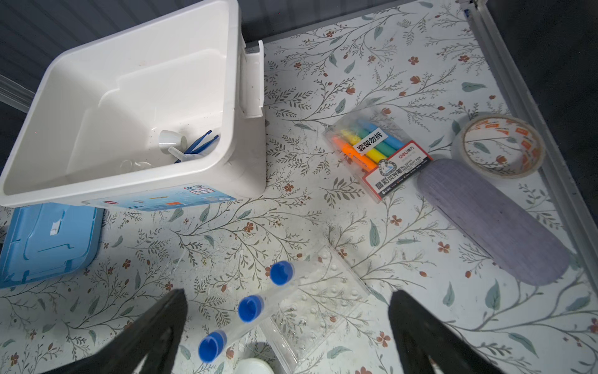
### Would nudging the camera rightward bring the tape roll closer to the middle of the view?
[1] no [2] yes
2

### Sliding the white bin at [171, 74] straight sideways out of the frame, which way is the longer trip, right or left?
[1] right [2] left
1

### Would the tape roll be cut away before the middle if you cropped the photo bit by bit from its right side?
[1] yes [2] no
1

